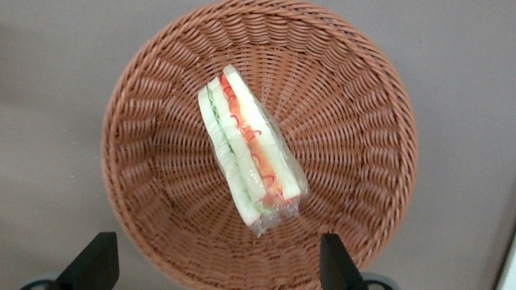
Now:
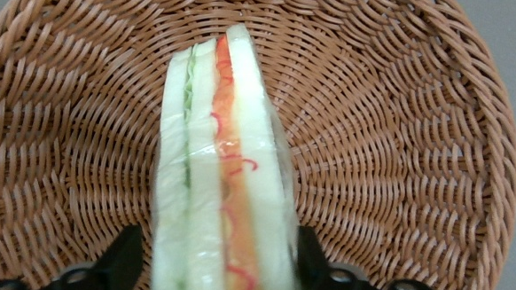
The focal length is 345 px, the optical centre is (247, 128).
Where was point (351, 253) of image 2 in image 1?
[338, 173]
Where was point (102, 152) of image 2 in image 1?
[176, 158]
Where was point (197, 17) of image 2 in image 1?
[204, 66]
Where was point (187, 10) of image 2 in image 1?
[198, 64]
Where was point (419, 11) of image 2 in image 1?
[321, 27]
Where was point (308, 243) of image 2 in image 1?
on the gripper
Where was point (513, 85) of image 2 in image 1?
[412, 39]
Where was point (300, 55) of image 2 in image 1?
[269, 67]
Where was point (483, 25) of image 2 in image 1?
[379, 9]
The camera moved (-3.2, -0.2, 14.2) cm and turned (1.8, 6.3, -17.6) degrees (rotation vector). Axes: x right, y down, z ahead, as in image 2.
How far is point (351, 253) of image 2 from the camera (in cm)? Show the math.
Match in image 1: (338, 173)
Lens distortion: small
With the camera's turn undone = (338, 173) rotated by (-1.8, -6.3, 17.6) degrees = (280, 202)
Disparity in x = 280 - 351 = -71 px
Pixels from centre = 280 - 247 = 33 px
Depth = (focal length * move right - pixels from centre * move ahead) / disparity = (345 * (-3.2) - 33 * 14.2) / (-71) = (-1104 - 468.6) / (-71) = -1572.6 / (-71) = 22.1 cm
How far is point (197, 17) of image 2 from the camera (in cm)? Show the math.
Match in image 1: (204, 66)
Lens distortion: small
With the camera's turn undone = (204, 66) rotated by (-1.8, -6.3, 17.6) degrees = (185, 60)
Disparity in y = 60 - 17 = 43 px
Pixels from centre = 60 - 128 = -68 px
Depth = (focal length * move down - pixels from centre * move ahead) / disparity = (345 * (-0.2) - (-68) * 14.2) / 43 = (-69 - (-965.6)) / 43 = 896.6 / 43 = 20.9 cm
